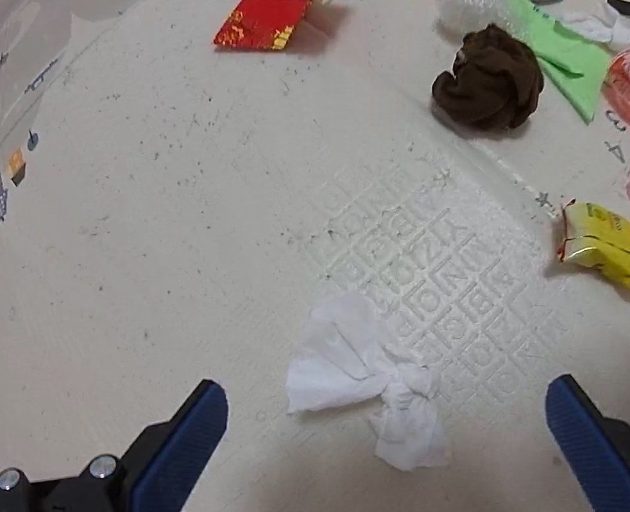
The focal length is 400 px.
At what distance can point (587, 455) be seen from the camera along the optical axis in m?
0.07

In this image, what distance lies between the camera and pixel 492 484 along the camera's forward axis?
0.20 metres

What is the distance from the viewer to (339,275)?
265 mm

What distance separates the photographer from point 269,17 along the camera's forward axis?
1.162 ft

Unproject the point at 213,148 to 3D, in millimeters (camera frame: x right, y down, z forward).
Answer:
(-89, -91, 322)

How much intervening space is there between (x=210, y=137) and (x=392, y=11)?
8.66 inches

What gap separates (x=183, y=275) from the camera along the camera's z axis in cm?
29.1

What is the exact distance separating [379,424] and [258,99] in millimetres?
278

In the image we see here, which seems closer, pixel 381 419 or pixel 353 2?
pixel 381 419

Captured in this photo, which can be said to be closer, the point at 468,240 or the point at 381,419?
the point at 381,419

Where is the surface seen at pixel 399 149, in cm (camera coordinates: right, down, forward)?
(6.2, -8.1, 28.6)

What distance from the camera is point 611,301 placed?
21.7cm

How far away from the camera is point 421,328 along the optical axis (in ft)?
0.79

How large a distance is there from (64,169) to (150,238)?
6.74 inches

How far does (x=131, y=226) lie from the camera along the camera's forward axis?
317 mm

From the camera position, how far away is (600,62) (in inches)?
10.98

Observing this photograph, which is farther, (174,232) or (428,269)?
(174,232)

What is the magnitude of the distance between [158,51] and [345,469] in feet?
1.48

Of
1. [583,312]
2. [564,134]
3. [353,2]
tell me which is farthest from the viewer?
[353,2]

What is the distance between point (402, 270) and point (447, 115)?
0.14 meters

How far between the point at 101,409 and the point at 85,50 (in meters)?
0.47

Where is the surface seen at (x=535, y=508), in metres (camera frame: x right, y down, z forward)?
(0.135, 0.165, 0.186)

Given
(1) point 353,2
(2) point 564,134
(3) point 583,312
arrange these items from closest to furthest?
(3) point 583,312
(2) point 564,134
(1) point 353,2
